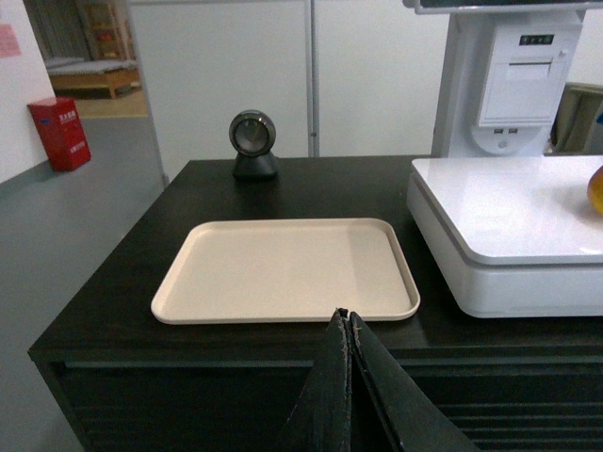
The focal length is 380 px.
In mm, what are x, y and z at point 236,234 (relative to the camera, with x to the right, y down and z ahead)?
(-113, 2, 581)

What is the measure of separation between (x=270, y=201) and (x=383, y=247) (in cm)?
24.1

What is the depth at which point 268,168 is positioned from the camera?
2.526 ft

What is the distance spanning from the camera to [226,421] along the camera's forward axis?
0.42 meters

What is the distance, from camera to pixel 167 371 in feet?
1.31

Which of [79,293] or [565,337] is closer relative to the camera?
[565,337]

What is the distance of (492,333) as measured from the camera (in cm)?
38.5

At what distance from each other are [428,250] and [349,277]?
0.13m

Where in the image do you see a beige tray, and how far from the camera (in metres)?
(284, 268), 0.501 metres

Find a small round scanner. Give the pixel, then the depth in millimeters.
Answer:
[252,143], 754 millimeters

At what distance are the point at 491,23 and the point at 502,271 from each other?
39.3 cm

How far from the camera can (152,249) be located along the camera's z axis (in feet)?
1.83

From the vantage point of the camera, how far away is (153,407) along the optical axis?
0.42 meters

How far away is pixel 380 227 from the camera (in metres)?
0.57

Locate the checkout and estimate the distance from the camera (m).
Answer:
(114,312), 0.436 m

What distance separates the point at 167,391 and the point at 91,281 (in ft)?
0.61

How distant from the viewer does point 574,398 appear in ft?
1.31

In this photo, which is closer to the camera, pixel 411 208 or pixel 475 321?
pixel 475 321

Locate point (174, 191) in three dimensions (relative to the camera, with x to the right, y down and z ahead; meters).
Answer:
(-0.262, -0.082, 0.736)

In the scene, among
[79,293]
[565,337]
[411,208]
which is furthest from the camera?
[411,208]
